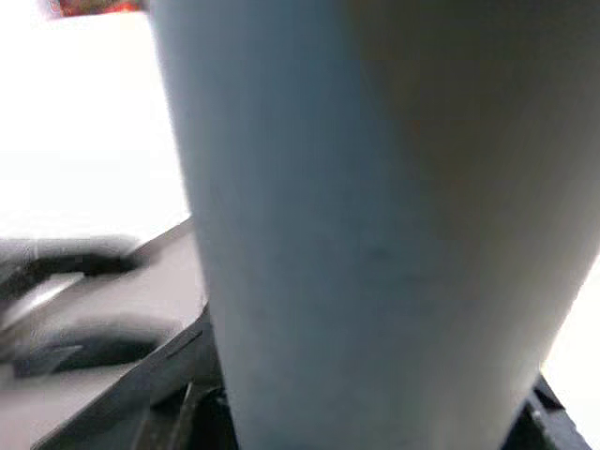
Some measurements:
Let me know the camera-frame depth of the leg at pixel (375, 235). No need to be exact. about 4 cm
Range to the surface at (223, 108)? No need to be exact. about 4 cm
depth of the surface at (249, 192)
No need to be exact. about 5 cm
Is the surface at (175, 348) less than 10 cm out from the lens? yes
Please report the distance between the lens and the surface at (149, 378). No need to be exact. about 6 cm
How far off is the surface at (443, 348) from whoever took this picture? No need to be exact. about 5 cm
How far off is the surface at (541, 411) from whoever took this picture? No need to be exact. about 6 cm
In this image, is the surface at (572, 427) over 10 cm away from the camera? no
